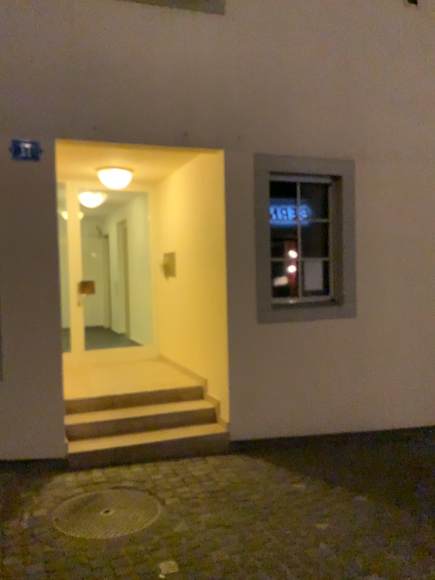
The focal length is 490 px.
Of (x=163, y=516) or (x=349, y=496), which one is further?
(x=349, y=496)

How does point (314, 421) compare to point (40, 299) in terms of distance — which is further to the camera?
point (314, 421)

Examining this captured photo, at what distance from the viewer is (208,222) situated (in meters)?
4.47

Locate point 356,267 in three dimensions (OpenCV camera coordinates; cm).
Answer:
(138, -16, 487)

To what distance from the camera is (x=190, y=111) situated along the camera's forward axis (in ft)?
13.8

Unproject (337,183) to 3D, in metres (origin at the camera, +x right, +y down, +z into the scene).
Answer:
(1.20, -0.99, 4.86)

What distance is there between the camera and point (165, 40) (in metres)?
4.12

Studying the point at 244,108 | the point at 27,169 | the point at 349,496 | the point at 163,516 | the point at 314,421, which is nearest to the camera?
the point at 163,516

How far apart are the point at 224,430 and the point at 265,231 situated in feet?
6.03

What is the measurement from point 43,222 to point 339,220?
2803 mm

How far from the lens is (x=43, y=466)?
151 inches

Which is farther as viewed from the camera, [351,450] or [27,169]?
[351,450]

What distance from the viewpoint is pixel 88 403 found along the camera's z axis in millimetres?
4395

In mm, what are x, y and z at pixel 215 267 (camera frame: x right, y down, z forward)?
(-12, -146, 4395)

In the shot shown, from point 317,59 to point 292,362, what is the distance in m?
2.88

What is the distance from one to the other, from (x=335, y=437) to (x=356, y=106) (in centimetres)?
323

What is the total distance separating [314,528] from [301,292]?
2.37 metres

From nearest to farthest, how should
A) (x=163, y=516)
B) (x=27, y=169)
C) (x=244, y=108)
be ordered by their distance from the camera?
1. (x=163, y=516)
2. (x=27, y=169)
3. (x=244, y=108)

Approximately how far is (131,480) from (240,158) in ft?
9.19

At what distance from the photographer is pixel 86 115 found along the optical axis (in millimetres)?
3906

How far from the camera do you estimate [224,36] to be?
169 inches

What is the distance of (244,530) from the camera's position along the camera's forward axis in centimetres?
288

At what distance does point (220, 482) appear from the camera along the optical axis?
355 cm
